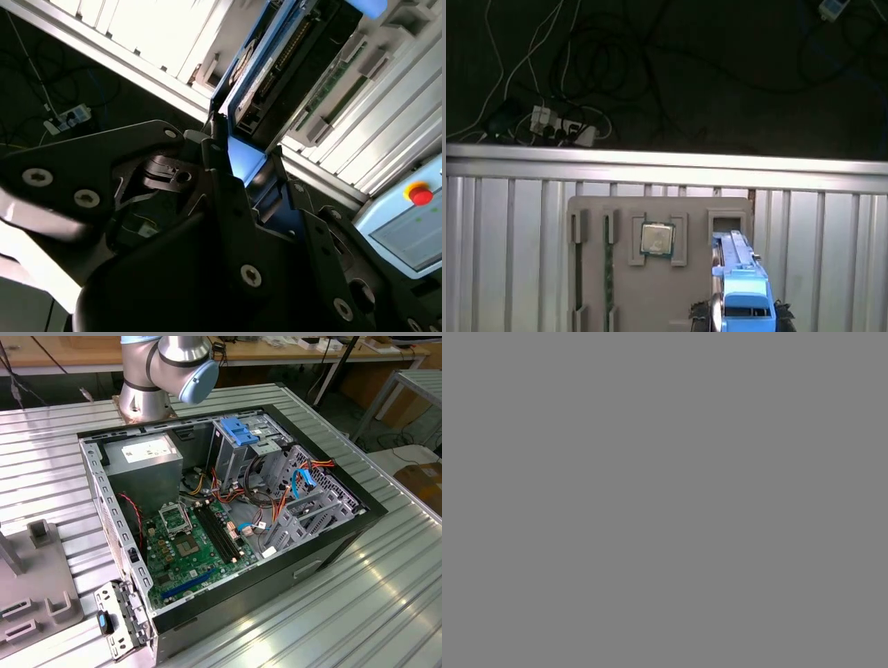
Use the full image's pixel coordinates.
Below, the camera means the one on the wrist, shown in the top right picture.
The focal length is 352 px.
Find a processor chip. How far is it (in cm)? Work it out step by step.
Location: (656, 238)
Edges: (656, 255), (658, 223)
Span in the image = sqrt((658 - 656)**2 + (255 - 223)**2) = 32 px
Actual span ~ 3.5 cm
Distance from the camera = focal length * actual span / span in the image = 352 * 3.5 / 32 = 38.5 cm
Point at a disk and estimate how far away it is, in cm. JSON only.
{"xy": [734, 247], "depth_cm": 19.9}
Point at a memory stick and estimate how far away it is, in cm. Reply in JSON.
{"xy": [607, 276], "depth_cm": 37.8}
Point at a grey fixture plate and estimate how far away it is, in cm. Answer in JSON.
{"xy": [660, 280], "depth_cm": 39.4}
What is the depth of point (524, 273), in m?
0.404
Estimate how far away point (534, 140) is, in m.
1.196
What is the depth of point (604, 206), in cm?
39.2
